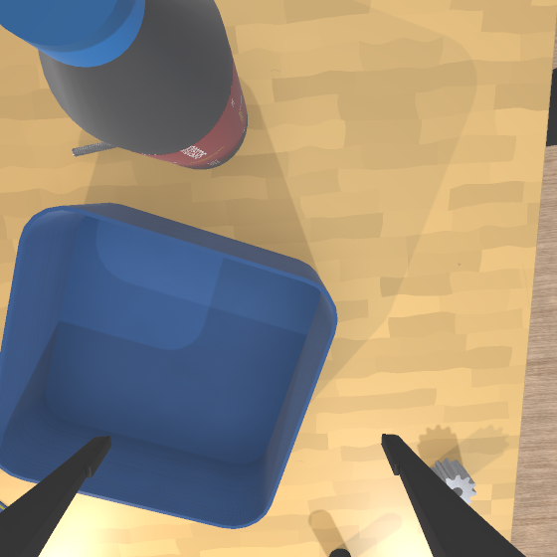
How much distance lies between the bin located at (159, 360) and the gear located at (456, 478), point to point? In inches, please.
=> 8.9 in.
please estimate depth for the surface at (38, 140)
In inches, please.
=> 9.0 in.
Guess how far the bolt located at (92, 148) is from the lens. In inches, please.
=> 8.8 in.
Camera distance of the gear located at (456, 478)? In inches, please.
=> 10.5 in.
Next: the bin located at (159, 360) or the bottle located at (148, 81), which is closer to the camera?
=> The bottle.
